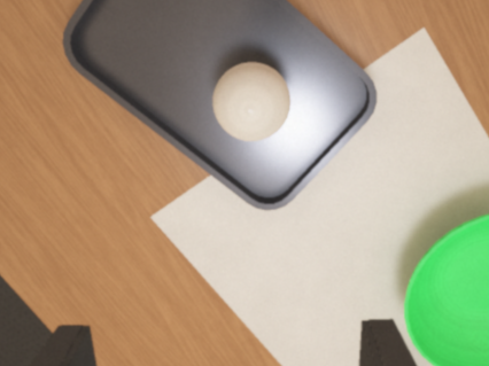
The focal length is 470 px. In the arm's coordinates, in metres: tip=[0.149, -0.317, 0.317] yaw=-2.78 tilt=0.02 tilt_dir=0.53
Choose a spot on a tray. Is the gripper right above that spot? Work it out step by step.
Tray: at (183, 53)
Spot straight below the gripper: (257, 120)
Error right in the picture: about -0.059 m
Error up in the picture: about 0.040 m
Picture right, in the arm's axes = (cos(yaw), sin(yaw)) = (cos(-2.78), sin(-2.78)) = (-0.935, -0.354)
Picture up, in the arm's axes = (-sin(yaw), cos(yaw)) = (0.354, -0.935)
Move = error right * picture right + error up * picture up = -0.059 * (-0.935, -0.354) + 0.040 * (0.354, -0.935) = (0.069, -0.017) m
Goal = tip + move = (0.149, -0.317) + (0.069, -0.017) = (0.218, -0.334) m
Distance to move = sqrt(0.069^2 + (-0.017)^2) = 0.071 m
Lined up (within 0.02 m)? 0.071 >= 0.02, so no
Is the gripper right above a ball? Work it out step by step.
Ball: at (251, 101)
Spot straight below the gripper: (257, 120)
Error right in the picture: about -0.004 m
Error up in the picture: about 0.013 m
Picture right, in the arm's axes = (cos(yaw), sin(yaw)) = (cos(-2.78), sin(-2.78)) = (-0.935, -0.354)
Picture up, in the arm's axes = (-sin(yaw), cos(yaw)) = (0.354, -0.935)
Move = error right * picture right + error up * picture up = -0.004 * (-0.935, -0.354) + 0.013 * (0.354, -0.935) = (0.008, -0.011) m
Goal = tip + move = (0.149, -0.317) + (0.008, -0.011) = (0.157, -0.328) m
Distance to move = sqrt(0.008^2 + (-0.011)^2) = 0.014 m
Lined up (within 0.02 m)? 0.014 < 0.02, so yes
